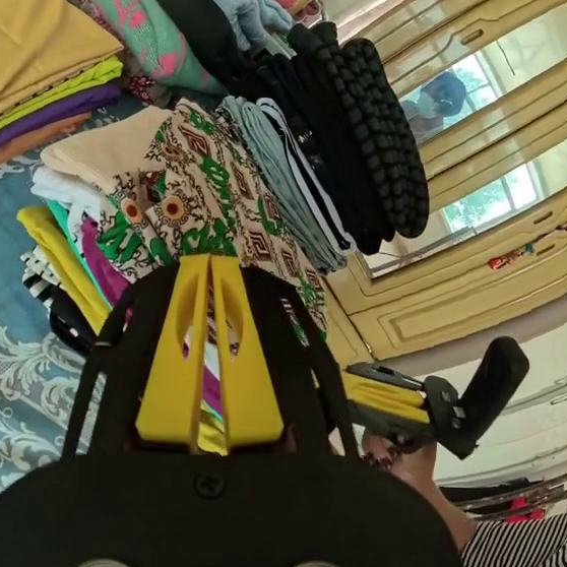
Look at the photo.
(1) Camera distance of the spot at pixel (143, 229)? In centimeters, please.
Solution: 23.6 cm
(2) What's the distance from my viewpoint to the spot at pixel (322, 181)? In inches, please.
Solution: 26.2 in
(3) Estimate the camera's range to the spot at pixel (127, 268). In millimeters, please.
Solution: 231 mm
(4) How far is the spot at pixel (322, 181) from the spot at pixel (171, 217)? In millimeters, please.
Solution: 485 mm
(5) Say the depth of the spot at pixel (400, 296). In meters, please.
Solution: 1.534 m
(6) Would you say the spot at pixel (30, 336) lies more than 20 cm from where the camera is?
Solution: yes
